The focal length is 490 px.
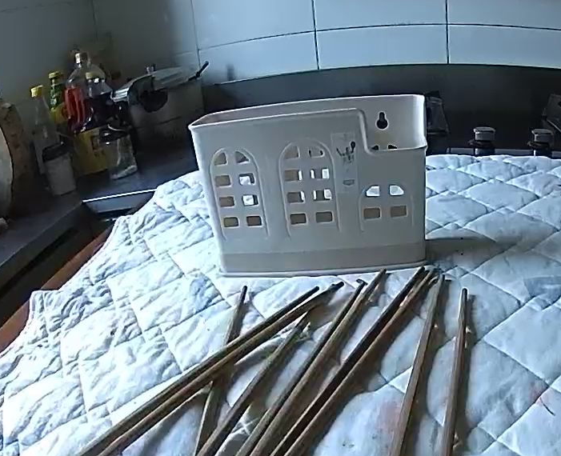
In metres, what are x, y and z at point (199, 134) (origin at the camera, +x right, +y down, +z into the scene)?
(-0.070, -0.080, 0.411)

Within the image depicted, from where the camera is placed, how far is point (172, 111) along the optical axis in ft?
3.876

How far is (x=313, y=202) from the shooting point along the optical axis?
1.346ft

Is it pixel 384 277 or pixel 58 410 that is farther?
pixel 384 277

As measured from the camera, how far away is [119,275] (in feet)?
1.711

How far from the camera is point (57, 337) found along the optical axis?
43.4 centimetres

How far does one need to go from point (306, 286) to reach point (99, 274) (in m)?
0.259

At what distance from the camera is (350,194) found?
0.403m

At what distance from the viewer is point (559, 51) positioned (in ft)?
3.460

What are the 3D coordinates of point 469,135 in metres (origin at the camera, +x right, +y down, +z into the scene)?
(0.361, -0.195, 0.918)

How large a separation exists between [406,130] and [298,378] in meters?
0.243

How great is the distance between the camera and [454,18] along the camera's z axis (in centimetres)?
110.6

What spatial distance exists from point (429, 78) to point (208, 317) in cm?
97.8

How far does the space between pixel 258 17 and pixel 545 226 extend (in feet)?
3.348

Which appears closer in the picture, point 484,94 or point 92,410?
point 92,410

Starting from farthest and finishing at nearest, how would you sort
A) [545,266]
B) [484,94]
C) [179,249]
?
[484,94], [179,249], [545,266]

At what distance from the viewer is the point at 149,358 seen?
363mm

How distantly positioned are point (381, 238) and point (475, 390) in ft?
0.570

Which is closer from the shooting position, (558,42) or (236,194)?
(236,194)

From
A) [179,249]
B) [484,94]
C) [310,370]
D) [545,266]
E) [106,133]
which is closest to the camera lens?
[310,370]

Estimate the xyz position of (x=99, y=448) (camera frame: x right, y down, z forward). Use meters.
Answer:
(-0.120, 0.130, 0.275)

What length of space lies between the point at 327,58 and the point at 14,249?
2.844ft

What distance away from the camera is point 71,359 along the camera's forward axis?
389mm
